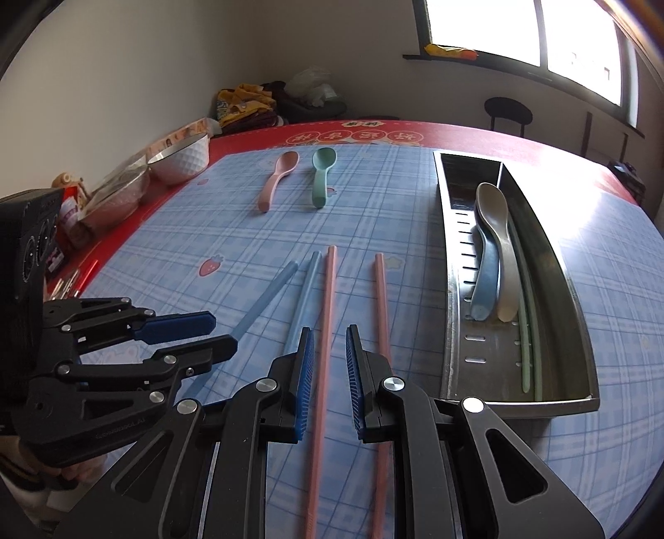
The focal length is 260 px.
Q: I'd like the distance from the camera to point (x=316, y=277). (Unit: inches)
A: 8.1 in
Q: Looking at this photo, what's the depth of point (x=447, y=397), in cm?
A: 9.0 cm
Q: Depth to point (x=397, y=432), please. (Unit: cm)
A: 6.3 cm
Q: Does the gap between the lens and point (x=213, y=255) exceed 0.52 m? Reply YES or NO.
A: NO
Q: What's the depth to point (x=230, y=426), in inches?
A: 2.3 in
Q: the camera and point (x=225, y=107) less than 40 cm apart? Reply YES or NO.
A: NO
